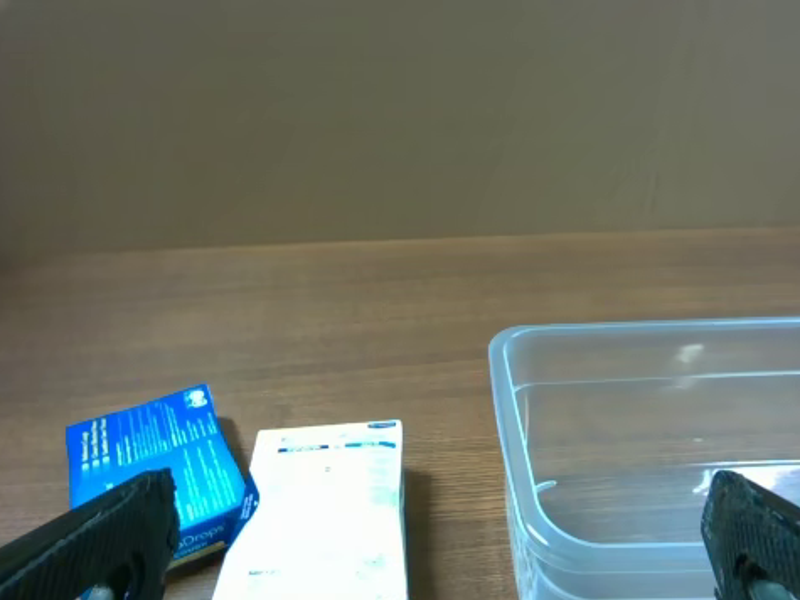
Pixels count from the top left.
Query: Give the end-effector-frame move to the white carton at 317,550, all three parts. (in cm) Just the number. Positive means right and down and forward.
Result: -5.4, 12.5, 9.3
Query: Could you tell me how far to the left or right the blue box at 160,435 is from the fingers, in cm? Just the number. Use signs: + is right.
Result: -16.2
Query: The blue box at 160,435: how far in front of the fingers, along the direction the hand points, in cm? Just the number.
Result: 17.5
